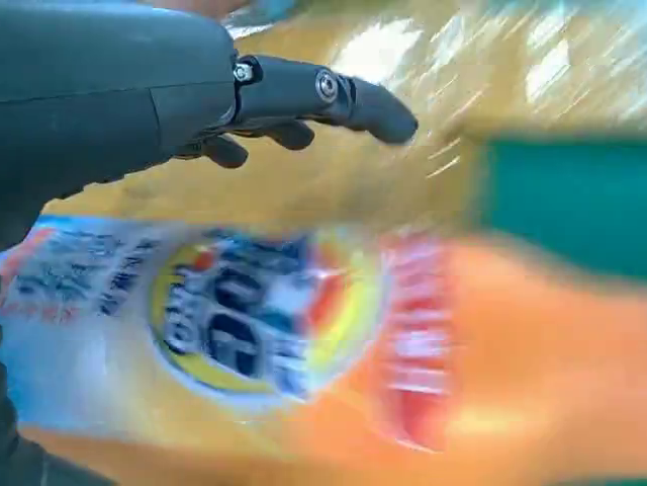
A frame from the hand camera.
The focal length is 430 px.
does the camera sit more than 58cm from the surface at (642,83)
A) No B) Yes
A
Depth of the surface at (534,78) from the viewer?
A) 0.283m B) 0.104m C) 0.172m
A
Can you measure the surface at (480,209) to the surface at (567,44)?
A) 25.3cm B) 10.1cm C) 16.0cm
C
